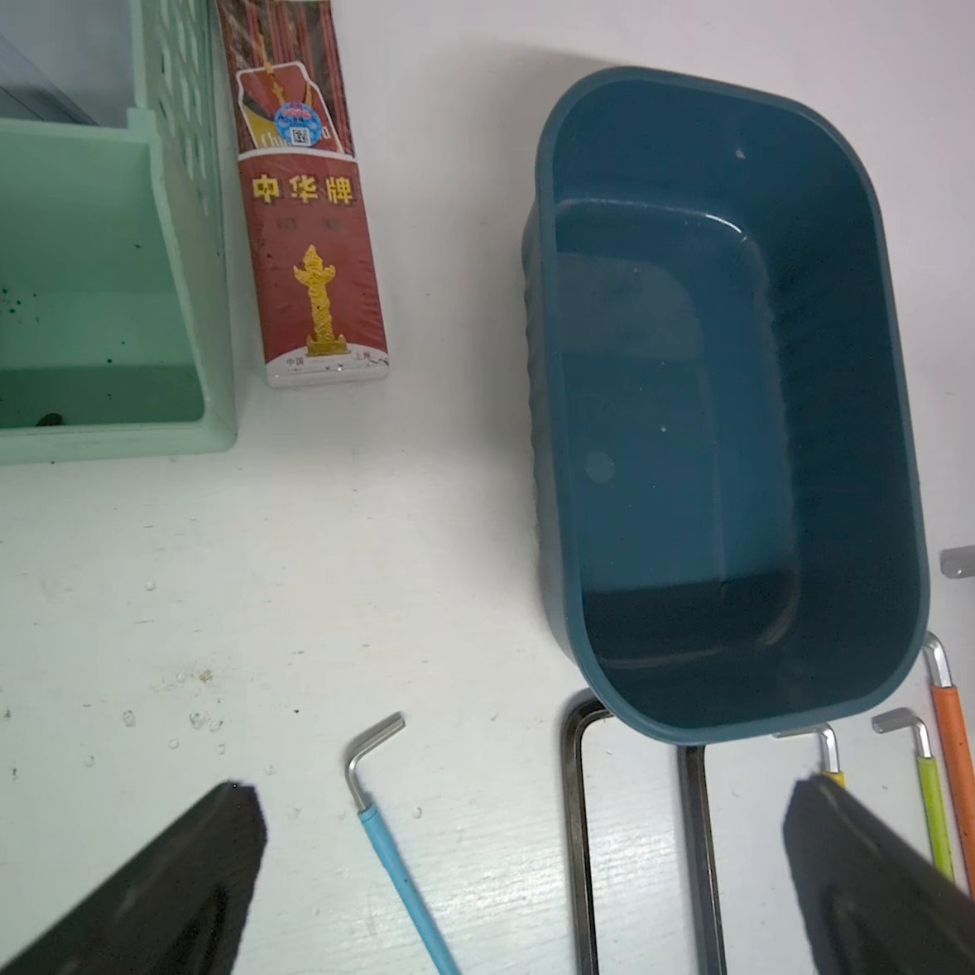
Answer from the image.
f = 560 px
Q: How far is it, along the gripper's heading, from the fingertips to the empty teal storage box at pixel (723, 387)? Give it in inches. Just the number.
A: 8.7
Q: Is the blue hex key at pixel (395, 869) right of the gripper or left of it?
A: left
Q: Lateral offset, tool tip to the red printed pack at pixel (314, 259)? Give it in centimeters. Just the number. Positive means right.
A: -8.6
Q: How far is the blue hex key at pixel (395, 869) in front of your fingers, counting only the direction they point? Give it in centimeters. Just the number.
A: 7.1
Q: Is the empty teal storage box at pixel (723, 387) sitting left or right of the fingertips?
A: right
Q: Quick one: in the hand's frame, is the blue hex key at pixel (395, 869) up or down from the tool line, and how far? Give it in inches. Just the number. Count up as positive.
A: -5.4
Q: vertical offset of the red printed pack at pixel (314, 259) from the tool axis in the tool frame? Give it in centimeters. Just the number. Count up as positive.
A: 6.4
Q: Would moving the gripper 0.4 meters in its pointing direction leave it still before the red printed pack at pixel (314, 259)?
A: No.
